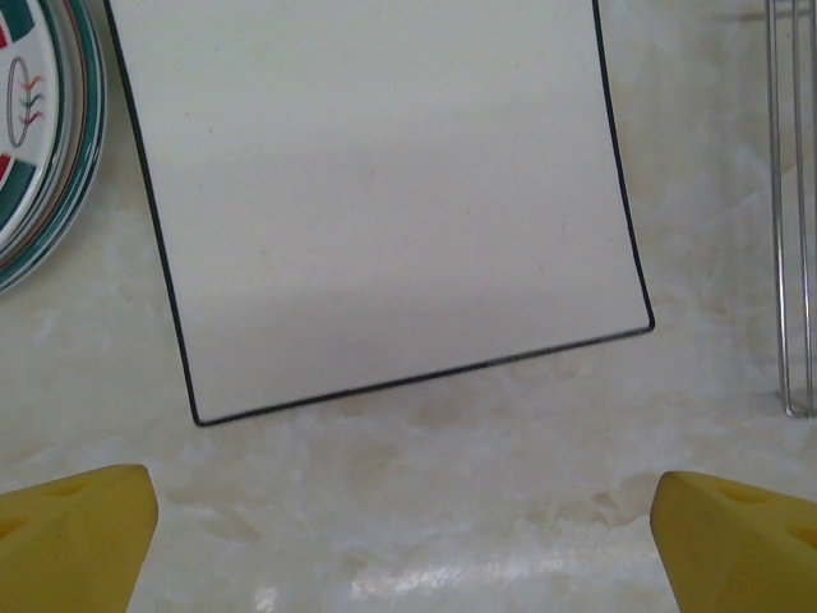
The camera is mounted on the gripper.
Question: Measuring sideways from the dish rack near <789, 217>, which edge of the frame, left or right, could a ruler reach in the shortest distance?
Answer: right

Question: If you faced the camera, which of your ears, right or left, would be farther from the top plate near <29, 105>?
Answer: left

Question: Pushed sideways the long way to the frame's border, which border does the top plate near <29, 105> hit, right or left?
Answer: right

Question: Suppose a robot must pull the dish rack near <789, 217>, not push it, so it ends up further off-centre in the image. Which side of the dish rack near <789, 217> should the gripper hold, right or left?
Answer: right

